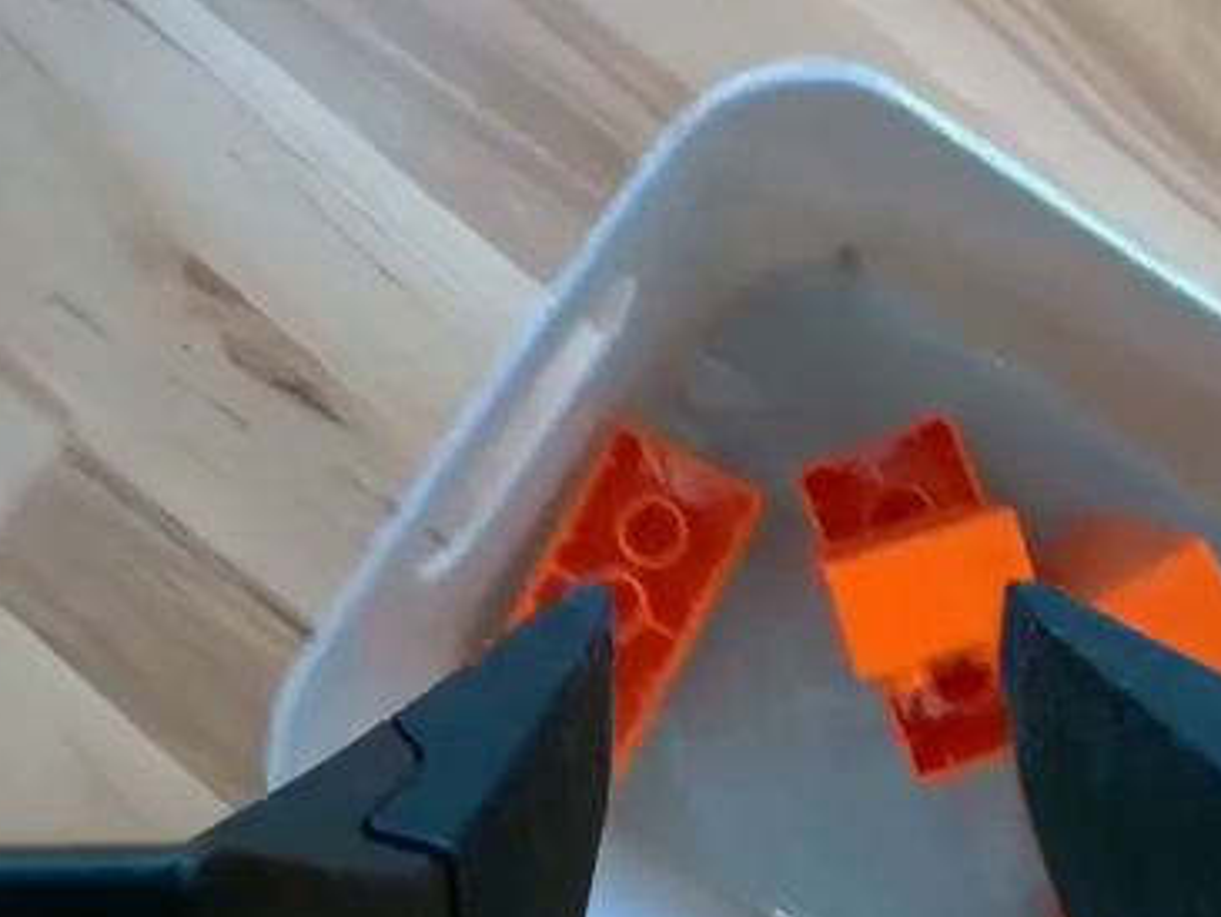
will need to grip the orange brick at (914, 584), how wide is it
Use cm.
2.1 centimetres
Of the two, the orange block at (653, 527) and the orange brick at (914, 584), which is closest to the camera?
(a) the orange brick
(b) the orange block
a
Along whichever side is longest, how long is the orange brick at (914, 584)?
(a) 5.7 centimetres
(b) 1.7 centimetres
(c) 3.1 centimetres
c
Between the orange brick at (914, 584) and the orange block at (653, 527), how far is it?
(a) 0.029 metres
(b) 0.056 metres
b
